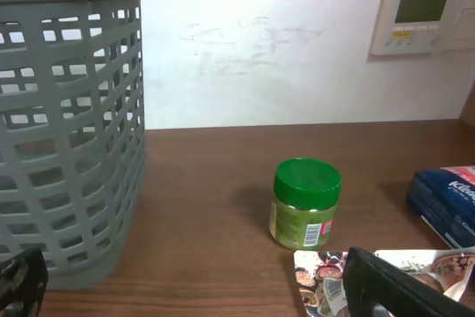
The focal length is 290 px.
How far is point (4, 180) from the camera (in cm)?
19.6
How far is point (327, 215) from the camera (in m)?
0.282
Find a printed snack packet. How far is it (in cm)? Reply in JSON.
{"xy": [440, 268], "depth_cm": 22.3}
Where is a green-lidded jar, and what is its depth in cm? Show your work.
Location: (307, 186)
Edges: (272, 200), (335, 207)
Apparent size = √((335 − 272)² + (207 − 200)²) = 63 px
Physical size ≈ 6.1 cm
Distance = focal length × physical size ÷ apparent size = 290 × 6.1 ÷ 63 = 28.1 cm
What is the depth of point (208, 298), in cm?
26.6
